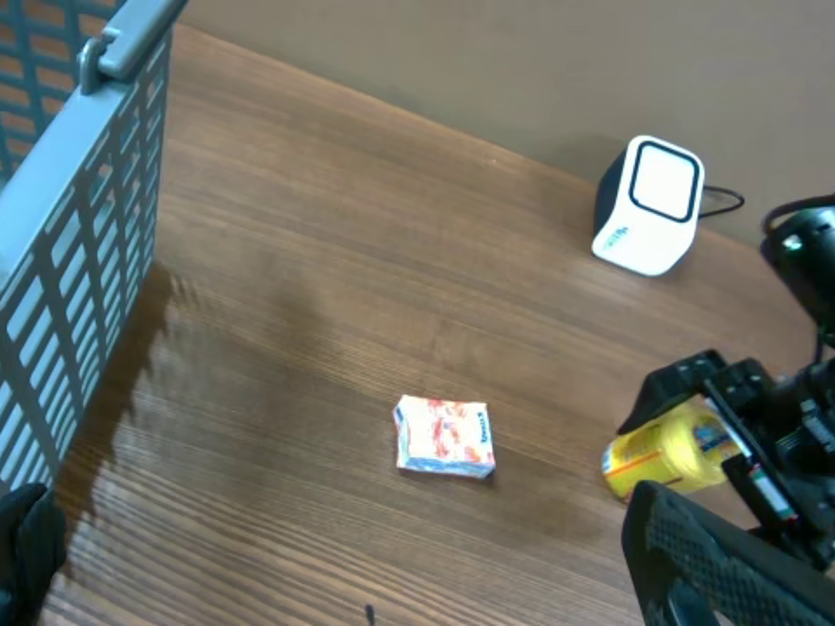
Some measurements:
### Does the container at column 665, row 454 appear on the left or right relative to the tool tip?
right

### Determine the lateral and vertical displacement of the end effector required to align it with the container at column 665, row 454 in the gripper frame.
Right 0.223 m; down 0.186 m.

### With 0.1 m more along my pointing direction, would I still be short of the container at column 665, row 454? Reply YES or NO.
YES.

